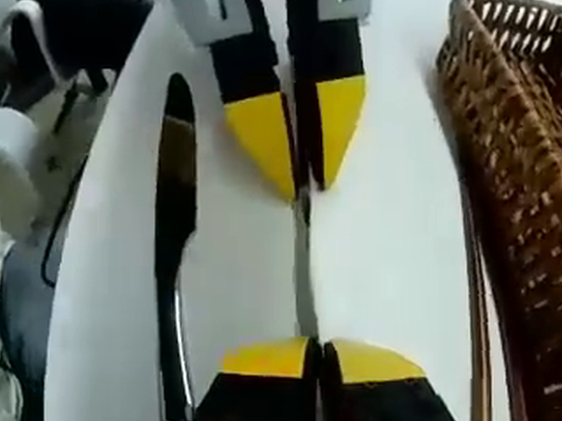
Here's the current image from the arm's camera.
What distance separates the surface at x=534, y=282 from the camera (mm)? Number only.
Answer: 113
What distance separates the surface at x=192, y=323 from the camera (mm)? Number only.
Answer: 133
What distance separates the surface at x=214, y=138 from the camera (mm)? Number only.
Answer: 176
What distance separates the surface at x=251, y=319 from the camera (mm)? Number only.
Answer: 133
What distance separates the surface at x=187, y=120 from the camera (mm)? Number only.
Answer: 183
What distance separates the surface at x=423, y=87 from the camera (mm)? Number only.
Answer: 192
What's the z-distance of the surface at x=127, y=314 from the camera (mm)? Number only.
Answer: 134
